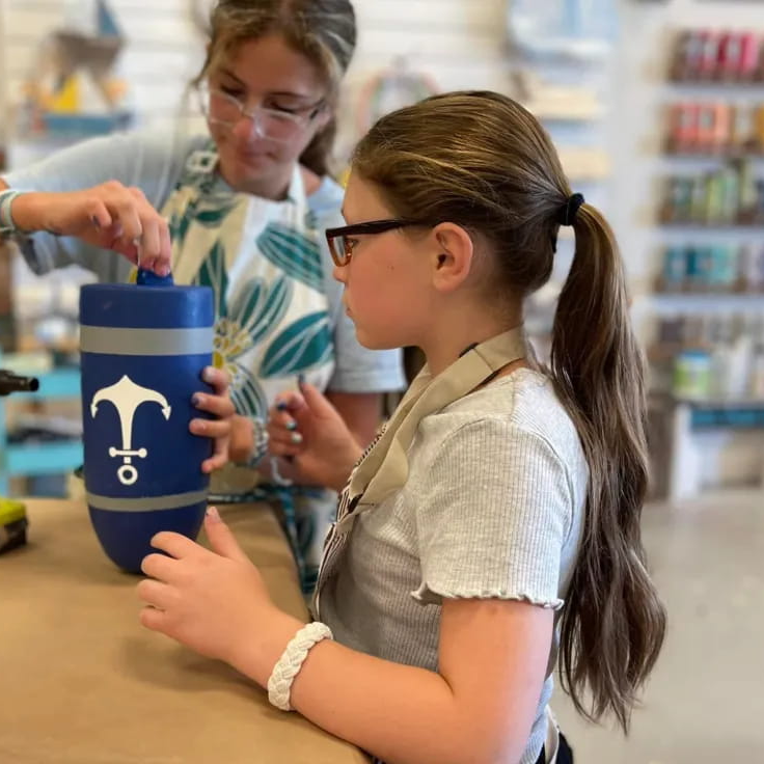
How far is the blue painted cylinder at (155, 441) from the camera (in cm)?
86.3
